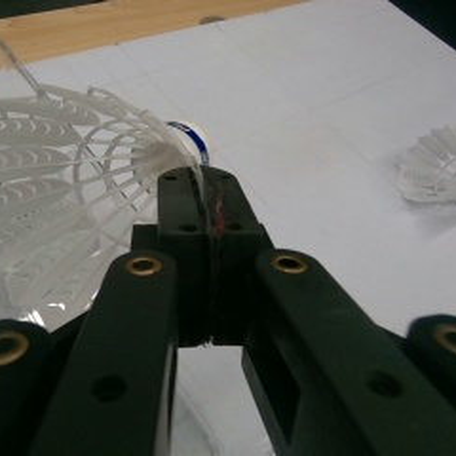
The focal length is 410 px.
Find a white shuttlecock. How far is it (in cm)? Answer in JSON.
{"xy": [441, 175], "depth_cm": 32.8}
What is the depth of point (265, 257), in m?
0.08
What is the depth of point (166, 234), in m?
0.09
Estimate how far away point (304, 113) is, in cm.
38.3
